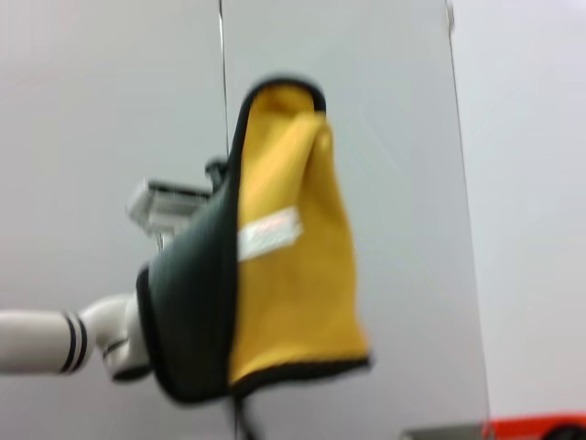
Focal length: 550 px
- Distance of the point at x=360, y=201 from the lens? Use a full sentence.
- By my estimate, the point at x=360, y=201 is 86.3 cm from the camera.
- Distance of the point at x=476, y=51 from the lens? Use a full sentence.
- The point at x=476, y=51 appears at a camera distance of 87.7 cm.
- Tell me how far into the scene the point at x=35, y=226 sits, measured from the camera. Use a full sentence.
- From the lens, the point at x=35, y=226 is about 73.9 cm away.
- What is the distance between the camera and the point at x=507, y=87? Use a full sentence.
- The camera sees the point at x=507, y=87 at a depth of 80.8 cm.
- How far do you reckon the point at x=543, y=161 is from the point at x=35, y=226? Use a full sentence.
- Measured point to point, the point at x=543, y=161 and the point at x=35, y=226 are 67.8 cm apart.
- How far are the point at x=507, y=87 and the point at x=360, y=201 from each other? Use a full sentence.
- The segment joining the point at x=507, y=87 and the point at x=360, y=201 has a length of 26.8 cm.
